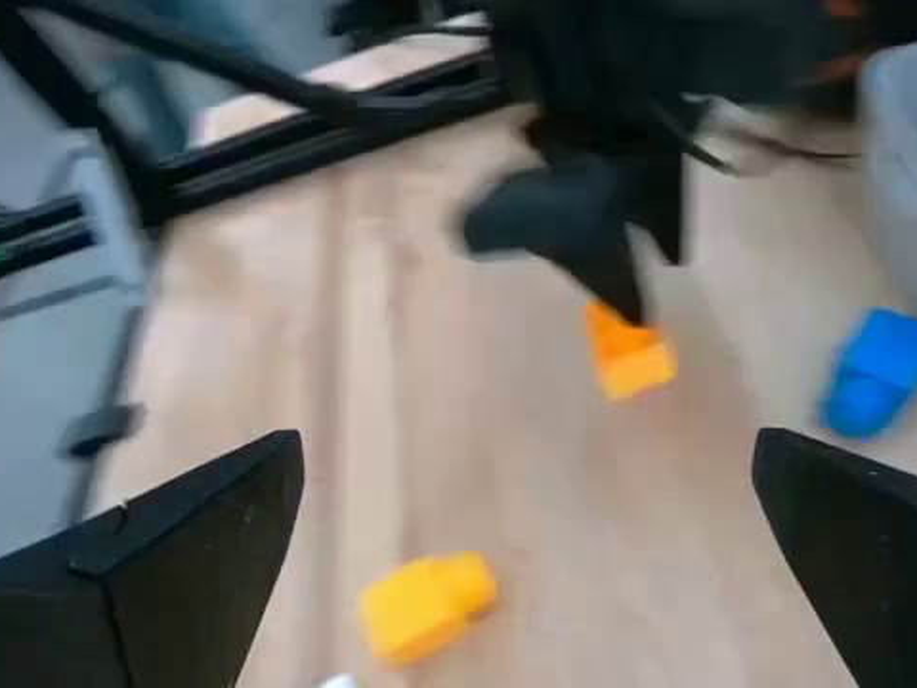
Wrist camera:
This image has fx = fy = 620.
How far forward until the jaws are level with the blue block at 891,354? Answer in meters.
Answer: 0.165 m
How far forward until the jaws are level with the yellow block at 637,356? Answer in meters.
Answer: 0.167 m
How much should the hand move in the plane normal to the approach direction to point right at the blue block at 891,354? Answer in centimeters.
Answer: 18.3 cm right; 4.5 cm down
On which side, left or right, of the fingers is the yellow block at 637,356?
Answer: right
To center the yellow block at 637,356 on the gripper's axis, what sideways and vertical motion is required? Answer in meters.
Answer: 0.067 m right; 0.047 m down
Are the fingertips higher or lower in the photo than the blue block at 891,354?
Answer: lower
